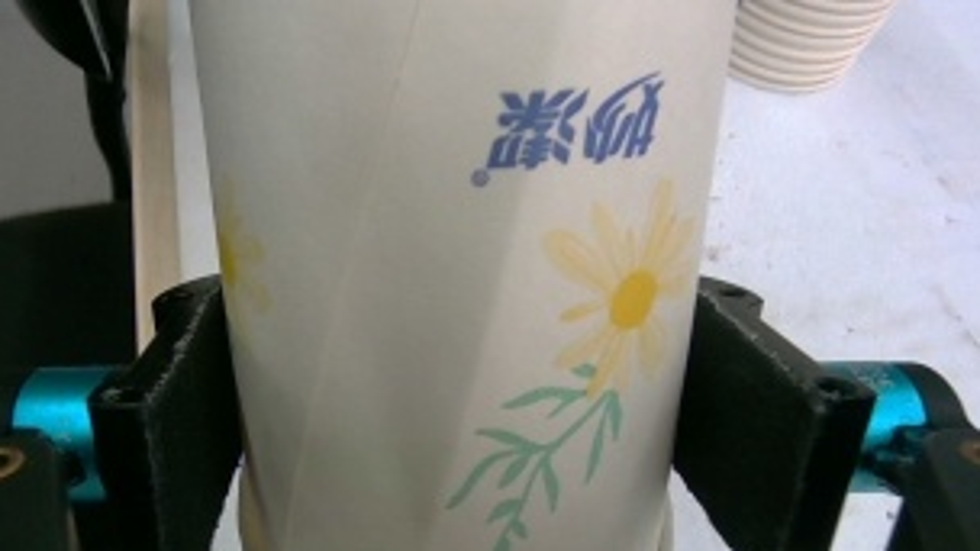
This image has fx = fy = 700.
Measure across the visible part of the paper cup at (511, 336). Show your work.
Actual size ≈ 5.6 cm
Edge pixels: (233, 336), (685, 336)
Size in pixels = 685 − 233 = 452 px
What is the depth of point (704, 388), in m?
0.098
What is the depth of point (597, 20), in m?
0.064
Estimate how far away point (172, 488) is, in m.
0.082
